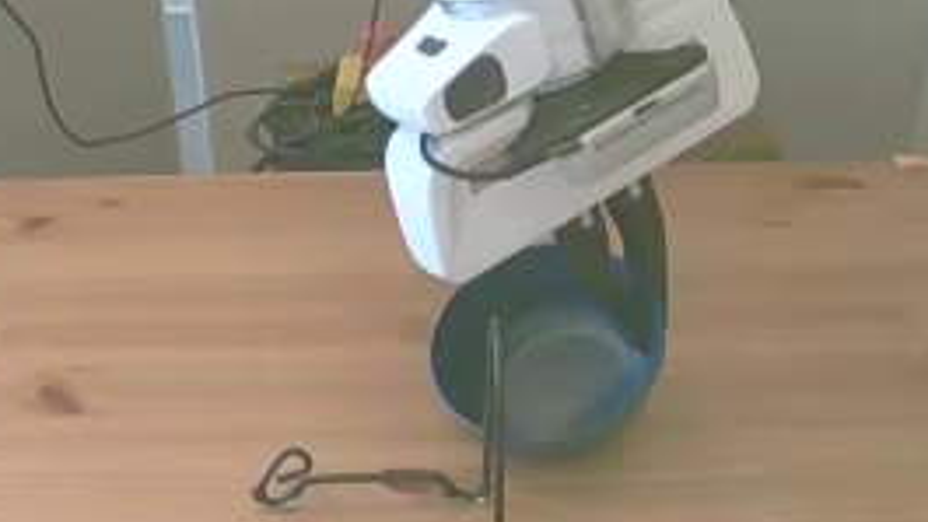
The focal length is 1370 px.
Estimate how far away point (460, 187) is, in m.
0.644
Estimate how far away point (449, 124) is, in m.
0.616
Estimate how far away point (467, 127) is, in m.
0.626
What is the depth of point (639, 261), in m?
0.708
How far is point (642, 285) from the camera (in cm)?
71.4
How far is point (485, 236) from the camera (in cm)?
65.7
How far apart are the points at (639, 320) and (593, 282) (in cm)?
3.2
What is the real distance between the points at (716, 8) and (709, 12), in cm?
0.4
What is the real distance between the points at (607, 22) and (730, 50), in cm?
9.6
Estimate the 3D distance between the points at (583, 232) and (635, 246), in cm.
3.4
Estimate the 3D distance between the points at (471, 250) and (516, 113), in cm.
7.0
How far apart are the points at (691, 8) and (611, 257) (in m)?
0.129
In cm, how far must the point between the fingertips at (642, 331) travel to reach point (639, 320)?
1.9
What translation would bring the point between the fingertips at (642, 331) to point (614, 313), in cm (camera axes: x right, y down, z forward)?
-1.8, -1.0, -1.5
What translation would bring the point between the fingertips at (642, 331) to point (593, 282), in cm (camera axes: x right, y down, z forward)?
-3.0, -2.6, -2.2
